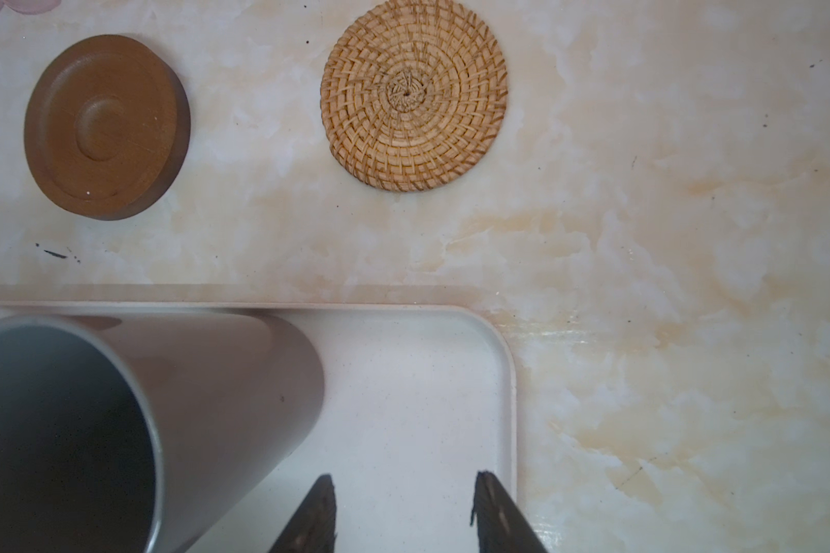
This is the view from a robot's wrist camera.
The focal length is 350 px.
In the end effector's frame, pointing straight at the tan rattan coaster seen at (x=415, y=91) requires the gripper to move up.
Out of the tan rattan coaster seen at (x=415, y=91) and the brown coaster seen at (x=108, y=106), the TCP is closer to the tan rattan coaster.
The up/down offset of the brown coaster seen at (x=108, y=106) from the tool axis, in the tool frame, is 0.089 m up.
